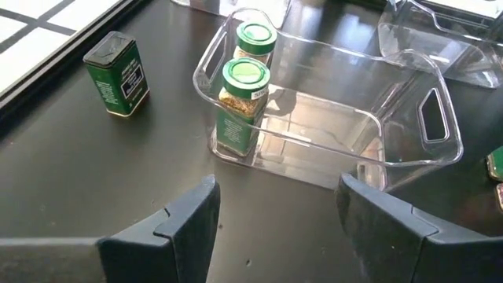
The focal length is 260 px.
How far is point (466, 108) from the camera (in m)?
0.424
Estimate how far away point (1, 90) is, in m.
0.305
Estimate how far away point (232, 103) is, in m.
0.244
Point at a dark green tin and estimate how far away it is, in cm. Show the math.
Pixel: (118, 75)
Edges: (103, 37), (136, 108)
Apparent span = √((136 - 103)² + (108 - 37)²) = 78 px
True span ≈ 8.9 cm
Distance from the camera = focal length · true span / apparent span = 260 · 8.9 / 78 = 29.7 cm
